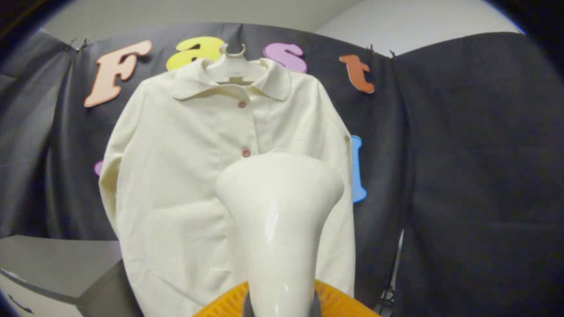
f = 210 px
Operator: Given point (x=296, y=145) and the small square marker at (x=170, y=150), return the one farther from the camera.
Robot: I can't find the small square marker in this picture.
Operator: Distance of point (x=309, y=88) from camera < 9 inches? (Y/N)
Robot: N
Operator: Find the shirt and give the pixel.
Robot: (x=188, y=190)
